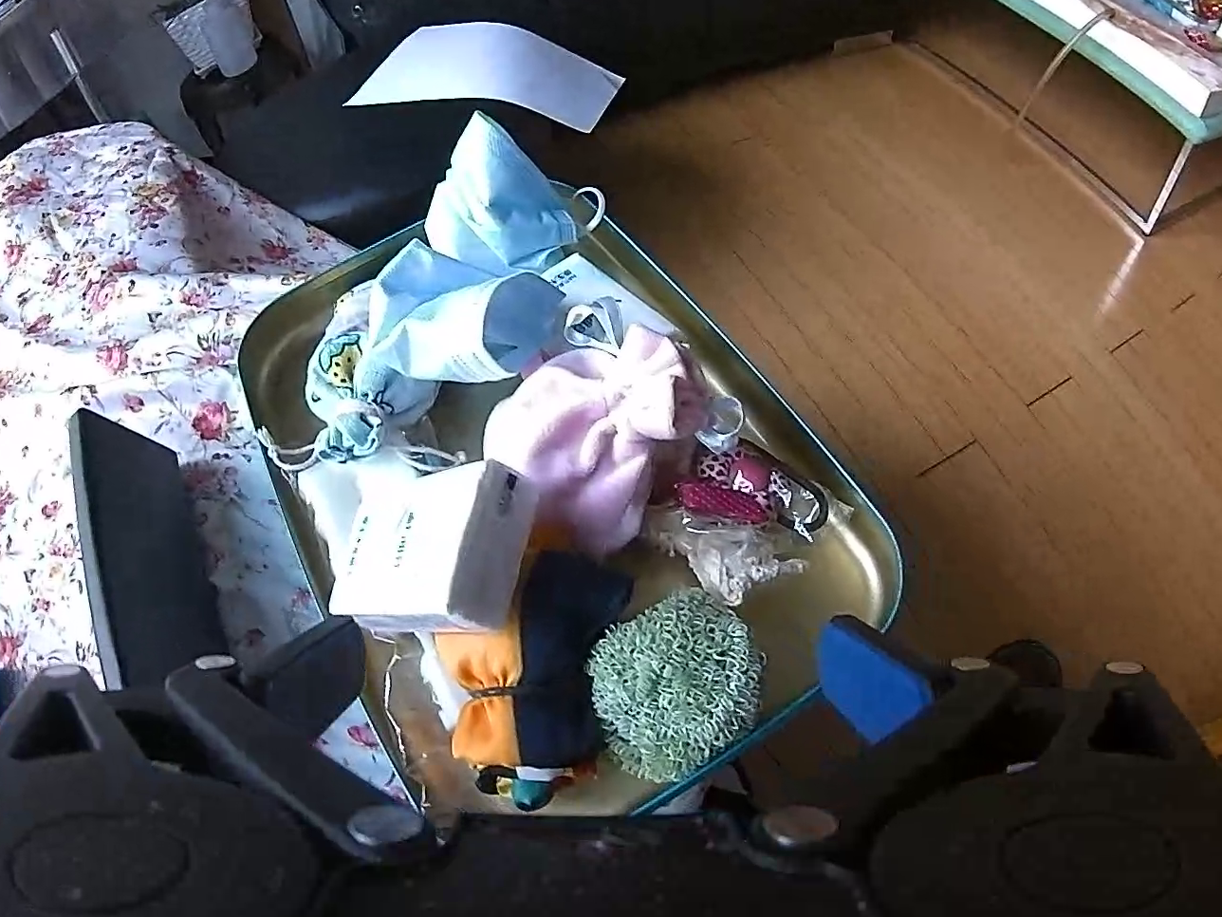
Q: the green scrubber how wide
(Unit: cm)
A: Somewhere near 5.4 cm.
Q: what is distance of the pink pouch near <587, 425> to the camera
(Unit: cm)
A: 23.3 cm or so.
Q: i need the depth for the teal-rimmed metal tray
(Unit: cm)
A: It's about 25.9 cm away.
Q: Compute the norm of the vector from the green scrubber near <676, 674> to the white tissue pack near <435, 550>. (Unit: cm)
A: Close to 8.2 cm.
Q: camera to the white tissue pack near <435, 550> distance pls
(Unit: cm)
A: Looks like 19.9 cm.
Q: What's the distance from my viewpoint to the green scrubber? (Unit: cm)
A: I'd estimate 20.7 cm.
